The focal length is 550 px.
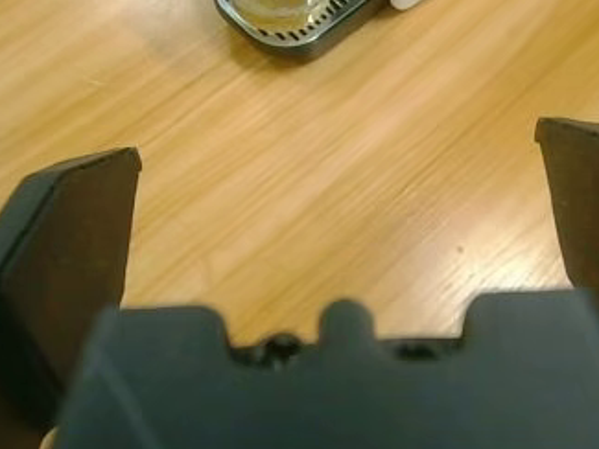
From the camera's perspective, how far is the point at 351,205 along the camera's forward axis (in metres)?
0.319

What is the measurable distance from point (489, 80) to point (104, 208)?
0.992 ft

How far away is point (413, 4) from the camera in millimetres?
366

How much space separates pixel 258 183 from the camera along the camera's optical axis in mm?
323

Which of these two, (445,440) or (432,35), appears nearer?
(445,440)

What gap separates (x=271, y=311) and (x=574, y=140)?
21.5 cm

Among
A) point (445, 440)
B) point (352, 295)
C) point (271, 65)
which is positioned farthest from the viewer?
point (271, 65)

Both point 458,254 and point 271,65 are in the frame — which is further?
point 271,65

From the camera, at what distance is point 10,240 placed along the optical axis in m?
0.083

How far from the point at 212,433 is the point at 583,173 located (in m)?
0.086

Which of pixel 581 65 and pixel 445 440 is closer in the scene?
pixel 445 440

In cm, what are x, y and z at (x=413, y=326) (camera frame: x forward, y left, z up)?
(29.6, -6.2, -5.5)

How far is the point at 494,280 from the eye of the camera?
30.4 cm

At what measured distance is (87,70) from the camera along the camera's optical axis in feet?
1.141

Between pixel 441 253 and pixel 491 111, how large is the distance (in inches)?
4.04

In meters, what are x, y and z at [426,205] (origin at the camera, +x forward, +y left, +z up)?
(0.319, -0.075, 0.011)

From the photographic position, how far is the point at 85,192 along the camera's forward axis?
0.333 ft

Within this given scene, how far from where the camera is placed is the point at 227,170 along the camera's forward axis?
1.068ft

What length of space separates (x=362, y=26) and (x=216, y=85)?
106 millimetres

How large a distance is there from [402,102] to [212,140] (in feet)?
0.399

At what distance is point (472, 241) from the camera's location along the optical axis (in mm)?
311

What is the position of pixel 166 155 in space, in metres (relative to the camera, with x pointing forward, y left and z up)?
(0.329, 0.079, 0.041)

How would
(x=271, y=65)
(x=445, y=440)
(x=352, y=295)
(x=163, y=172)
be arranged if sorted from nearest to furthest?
(x=445, y=440), (x=352, y=295), (x=163, y=172), (x=271, y=65)
